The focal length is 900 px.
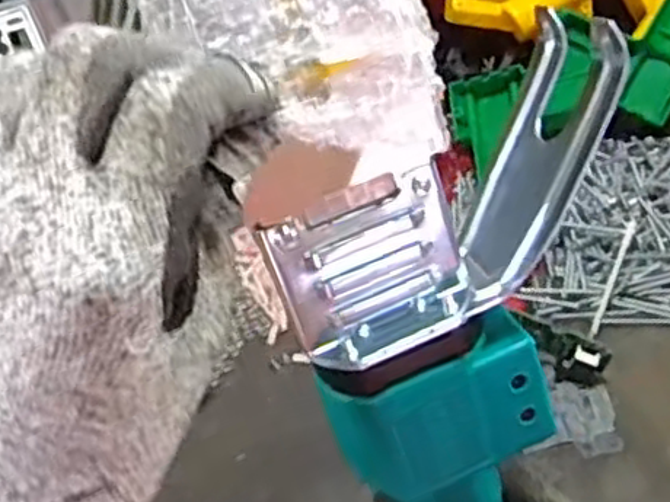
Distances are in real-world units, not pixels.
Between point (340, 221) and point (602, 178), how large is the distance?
1.324ft

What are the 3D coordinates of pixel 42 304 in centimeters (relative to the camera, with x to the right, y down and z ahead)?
(-6.2, 1.1, 20.3)

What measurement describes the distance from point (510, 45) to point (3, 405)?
1.864ft

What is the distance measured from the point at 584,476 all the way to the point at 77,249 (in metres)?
0.407

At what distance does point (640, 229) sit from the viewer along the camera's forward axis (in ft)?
2.015

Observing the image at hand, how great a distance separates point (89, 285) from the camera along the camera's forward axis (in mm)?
198

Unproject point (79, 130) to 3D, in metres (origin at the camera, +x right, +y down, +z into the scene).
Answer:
(-0.056, -0.028, 0.206)

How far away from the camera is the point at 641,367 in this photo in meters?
0.557

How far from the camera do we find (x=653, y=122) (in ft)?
2.049

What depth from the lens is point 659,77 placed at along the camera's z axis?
2.080ft

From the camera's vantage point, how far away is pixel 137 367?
0.697ft

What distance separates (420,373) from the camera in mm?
285

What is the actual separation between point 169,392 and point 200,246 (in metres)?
0.037

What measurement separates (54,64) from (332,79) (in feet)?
0.270

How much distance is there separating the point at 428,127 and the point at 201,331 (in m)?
0.093

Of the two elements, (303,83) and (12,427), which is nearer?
(12,427)

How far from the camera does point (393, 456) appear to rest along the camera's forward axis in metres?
0.292

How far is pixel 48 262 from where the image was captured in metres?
0.199

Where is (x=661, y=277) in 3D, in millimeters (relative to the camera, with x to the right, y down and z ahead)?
(225, 17, 598)
